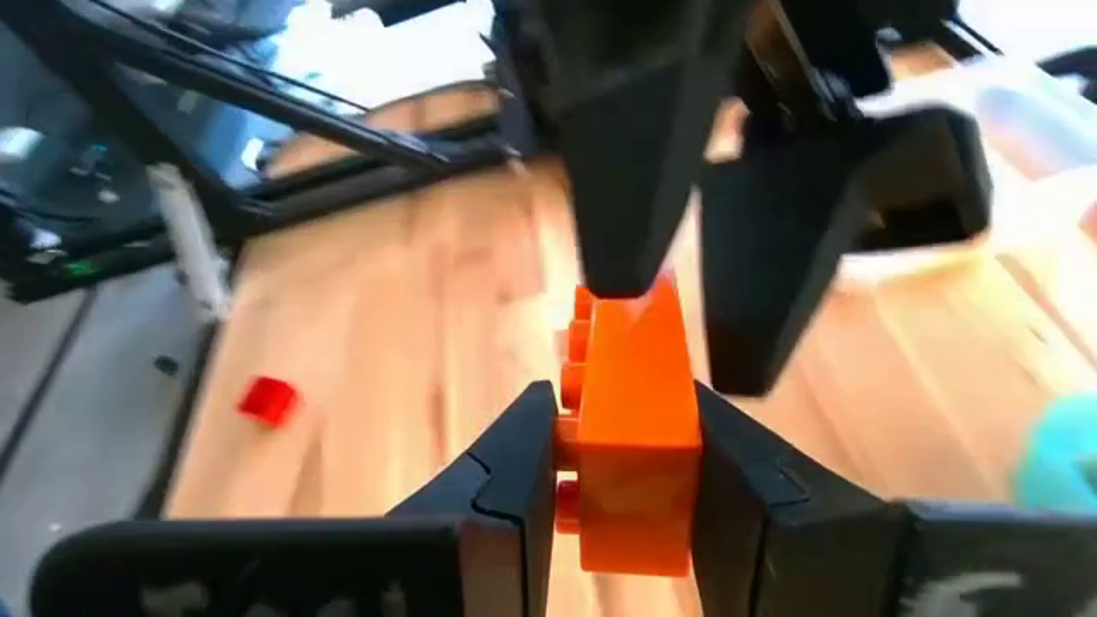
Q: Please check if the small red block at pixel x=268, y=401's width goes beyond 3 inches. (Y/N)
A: N
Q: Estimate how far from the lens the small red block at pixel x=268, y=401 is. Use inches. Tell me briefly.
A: Maybe 16.9 inches.
